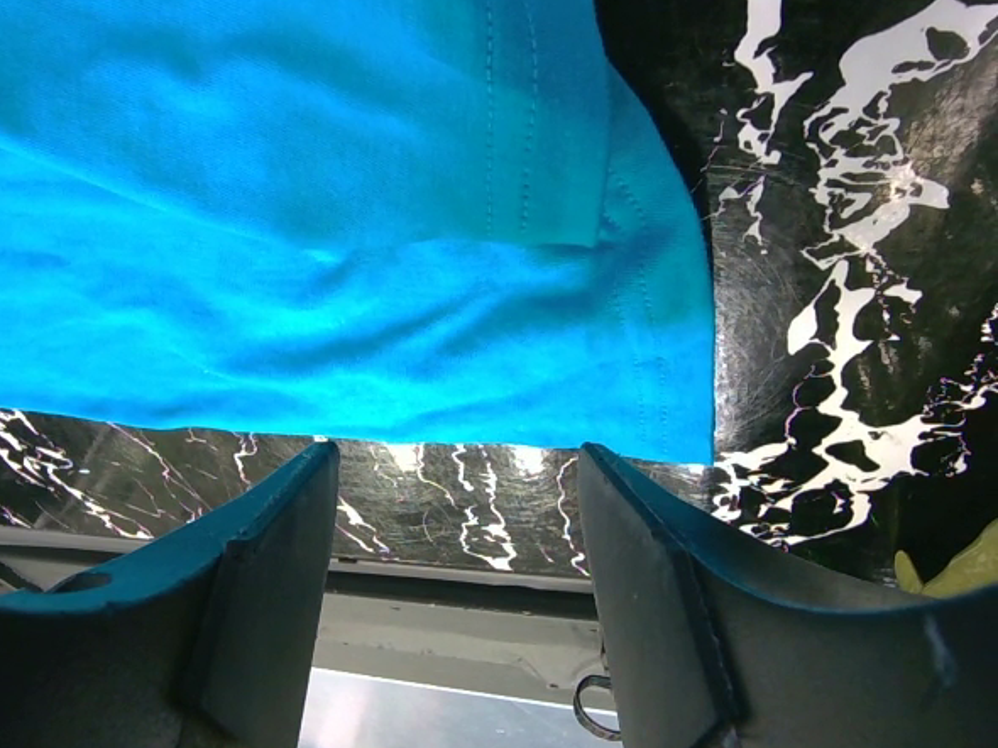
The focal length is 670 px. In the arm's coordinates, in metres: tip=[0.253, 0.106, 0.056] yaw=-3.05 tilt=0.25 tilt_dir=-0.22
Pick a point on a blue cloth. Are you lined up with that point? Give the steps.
Blue cloth: at (312, 195)
Spot straight below the gripper: (494, 331)
Error right in the image ~ -0.035 m
Error up in the image ~ 0.050 m
Image right, in the arm's axes = (cos(yaw), sin(yaw)) = (cos(-3.05), sin(-3.05)) = (-0.996, -0.091)
Image up, in the arm's axes = (-sin(yaw), cos(yaw)) = (0.091, -0.996)
Move = error right * image right + error up * image up = -0.035 * (-0.996, -0.091) + 0.050 * (0.091, -0.996) = (0.039, -0.047) m
New position = tip + move = (0.253, 0.106) + (0.039, -0.047) = (0.292, 0.059) m
Length of the move = sqrt(0.039**2 + (-0.047)**2) = 0.061 m
Lined up (within 0.02 m)? 0.061 >= 0.02, so no
